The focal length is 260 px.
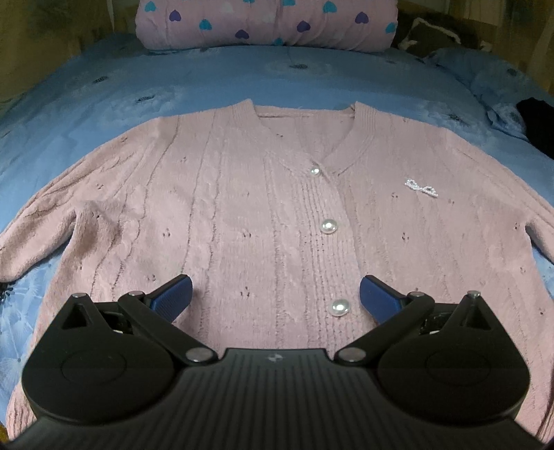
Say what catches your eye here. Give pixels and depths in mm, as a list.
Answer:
- blue flower-print bedsheet (103,86): 514 mm

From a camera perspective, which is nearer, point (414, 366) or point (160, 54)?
point (414, 366)

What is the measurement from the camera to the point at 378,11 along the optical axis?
1.789 feet

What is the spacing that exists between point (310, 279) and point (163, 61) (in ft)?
2.55

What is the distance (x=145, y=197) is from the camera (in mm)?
228

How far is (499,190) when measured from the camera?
0.24 m

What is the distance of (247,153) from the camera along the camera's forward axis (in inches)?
10.69

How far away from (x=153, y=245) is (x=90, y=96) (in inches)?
22.42

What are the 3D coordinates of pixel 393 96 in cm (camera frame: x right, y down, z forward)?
(21.7, -22.6, 41.4)

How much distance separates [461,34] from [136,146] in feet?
4.32

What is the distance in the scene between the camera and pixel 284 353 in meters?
0.06

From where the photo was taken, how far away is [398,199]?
22.6cm

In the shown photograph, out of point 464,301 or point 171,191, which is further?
point 171,191

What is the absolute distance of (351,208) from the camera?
8.55 inches

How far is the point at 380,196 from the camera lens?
22.9 cm

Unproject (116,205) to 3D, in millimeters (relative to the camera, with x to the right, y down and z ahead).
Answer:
(-153, -11, 212)

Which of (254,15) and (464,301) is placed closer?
(464,301)

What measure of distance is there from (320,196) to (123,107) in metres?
0.41
